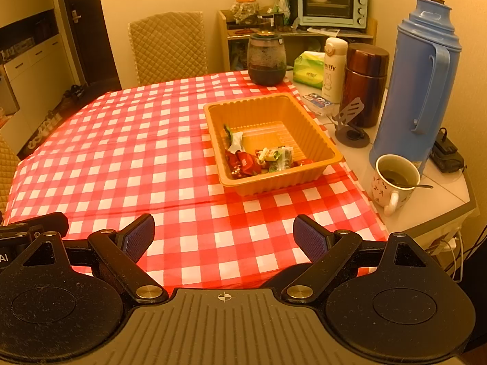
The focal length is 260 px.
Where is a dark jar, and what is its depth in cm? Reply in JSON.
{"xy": [266, 60], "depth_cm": 73.1}
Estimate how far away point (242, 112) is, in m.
0.598
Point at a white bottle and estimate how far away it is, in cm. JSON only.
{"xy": [333, 70], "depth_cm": 62.1}
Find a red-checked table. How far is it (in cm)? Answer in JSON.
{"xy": [142, 152], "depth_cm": 57.3}
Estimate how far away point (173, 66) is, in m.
1.394
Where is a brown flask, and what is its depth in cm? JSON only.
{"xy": [366, 84], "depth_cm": 51.4}
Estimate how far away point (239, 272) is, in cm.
33.3
